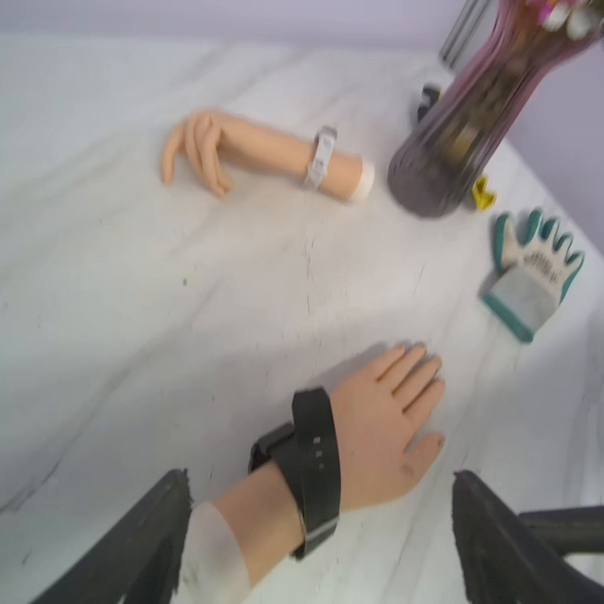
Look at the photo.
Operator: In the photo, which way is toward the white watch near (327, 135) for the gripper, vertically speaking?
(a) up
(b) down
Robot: (a) up
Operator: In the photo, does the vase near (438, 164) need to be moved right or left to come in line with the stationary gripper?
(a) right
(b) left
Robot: (b) left
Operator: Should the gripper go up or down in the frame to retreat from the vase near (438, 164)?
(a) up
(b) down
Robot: (b) down
